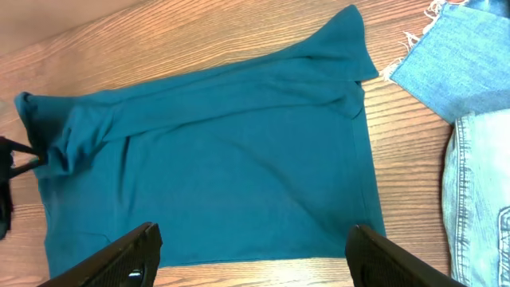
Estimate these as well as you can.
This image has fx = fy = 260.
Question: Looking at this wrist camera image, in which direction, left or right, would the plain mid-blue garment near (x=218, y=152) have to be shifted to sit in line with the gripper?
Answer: Right.

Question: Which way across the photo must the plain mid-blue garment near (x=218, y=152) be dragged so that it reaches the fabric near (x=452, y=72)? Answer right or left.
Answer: Right.

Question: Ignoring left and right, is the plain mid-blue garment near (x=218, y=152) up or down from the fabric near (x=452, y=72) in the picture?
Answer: Down.

